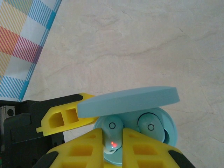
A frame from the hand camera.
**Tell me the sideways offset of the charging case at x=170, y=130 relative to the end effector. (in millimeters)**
Right by 38 mm

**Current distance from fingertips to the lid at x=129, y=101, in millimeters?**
40 mm

